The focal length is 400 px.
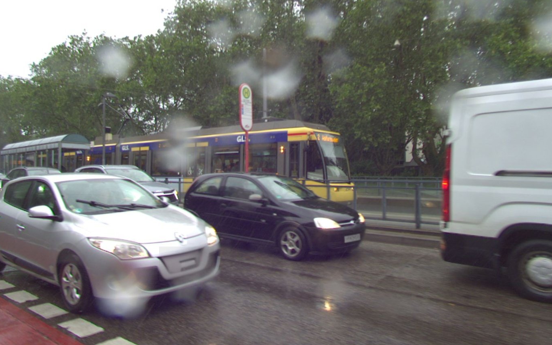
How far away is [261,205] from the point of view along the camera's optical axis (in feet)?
22.7

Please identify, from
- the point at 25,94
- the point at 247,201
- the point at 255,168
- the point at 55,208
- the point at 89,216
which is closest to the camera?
the point at 55,208

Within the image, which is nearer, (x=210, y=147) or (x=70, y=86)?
(x=210, y=147)

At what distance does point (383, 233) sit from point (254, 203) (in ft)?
11.3

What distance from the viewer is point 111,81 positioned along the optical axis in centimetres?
4589

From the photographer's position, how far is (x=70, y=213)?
452cm

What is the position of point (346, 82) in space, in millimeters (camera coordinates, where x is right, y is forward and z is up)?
(5263, 30458, 6596)

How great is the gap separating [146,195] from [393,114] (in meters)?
27.3

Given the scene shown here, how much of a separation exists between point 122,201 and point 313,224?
9.76 feet

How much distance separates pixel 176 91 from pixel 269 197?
32.6m

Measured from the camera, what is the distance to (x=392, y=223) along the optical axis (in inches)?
354

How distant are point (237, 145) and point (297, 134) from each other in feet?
8.68

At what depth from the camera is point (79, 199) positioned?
669 centimetres

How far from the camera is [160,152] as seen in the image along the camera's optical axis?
18.5m

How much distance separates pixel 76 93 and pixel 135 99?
11406 millimetres

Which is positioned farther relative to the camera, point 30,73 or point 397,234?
point 30,73

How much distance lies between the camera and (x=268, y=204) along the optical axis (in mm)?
6920

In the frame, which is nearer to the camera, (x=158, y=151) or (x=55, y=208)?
(x=55, y=208)

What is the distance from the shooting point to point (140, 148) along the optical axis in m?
19.7

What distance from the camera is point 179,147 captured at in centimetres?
1773

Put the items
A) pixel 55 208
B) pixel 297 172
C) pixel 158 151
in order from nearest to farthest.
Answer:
pixel 55 208
pixel 297 172
pixel 158 151

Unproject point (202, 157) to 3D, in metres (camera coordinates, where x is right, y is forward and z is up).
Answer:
(-3.12, 16.86, 0.64)

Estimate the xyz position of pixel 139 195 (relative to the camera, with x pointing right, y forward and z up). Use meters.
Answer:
(-1.95, 5.66, -0.32)
